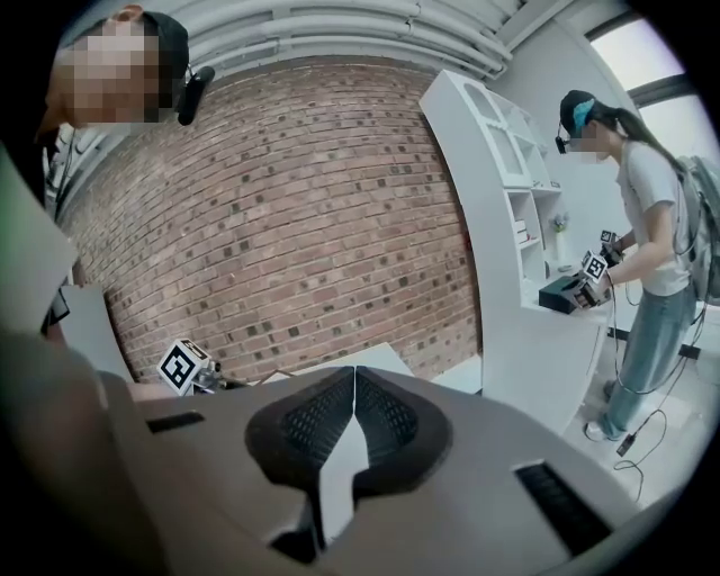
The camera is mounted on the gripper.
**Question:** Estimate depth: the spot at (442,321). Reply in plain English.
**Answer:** Somewhere near 33.3 inches.

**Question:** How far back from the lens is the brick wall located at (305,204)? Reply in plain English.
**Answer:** 26.2 inches.

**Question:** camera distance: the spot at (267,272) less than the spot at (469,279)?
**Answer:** Yep.

